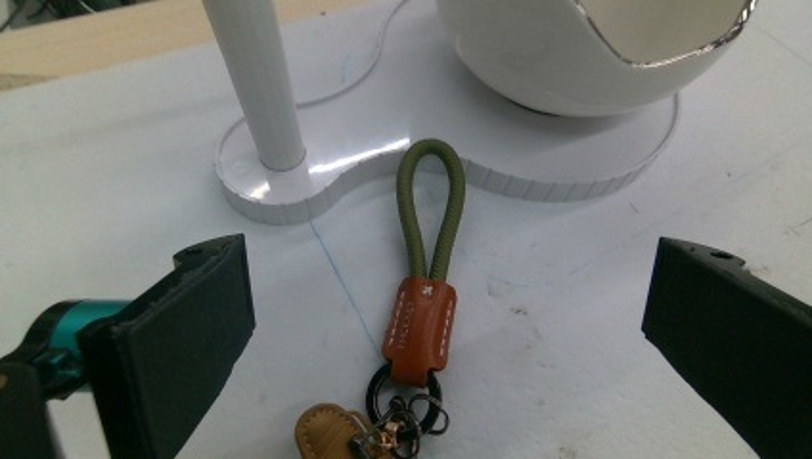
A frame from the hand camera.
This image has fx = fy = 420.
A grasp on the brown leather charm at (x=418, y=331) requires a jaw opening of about 1 in.
